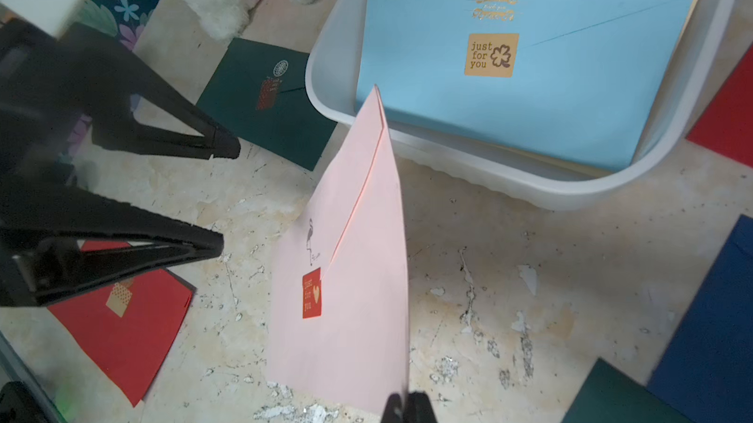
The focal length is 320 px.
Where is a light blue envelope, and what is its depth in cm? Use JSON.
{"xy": [599, 11], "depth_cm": 19.3}
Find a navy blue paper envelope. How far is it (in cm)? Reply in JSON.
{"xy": [747, 368], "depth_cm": 16.3}
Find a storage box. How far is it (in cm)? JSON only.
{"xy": [508, 172], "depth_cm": 16.8}
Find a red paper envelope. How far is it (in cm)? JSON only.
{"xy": [123, 321], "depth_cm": 34.6}
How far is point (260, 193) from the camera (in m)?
0.321
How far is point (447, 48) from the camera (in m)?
0.240
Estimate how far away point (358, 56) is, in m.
0.272
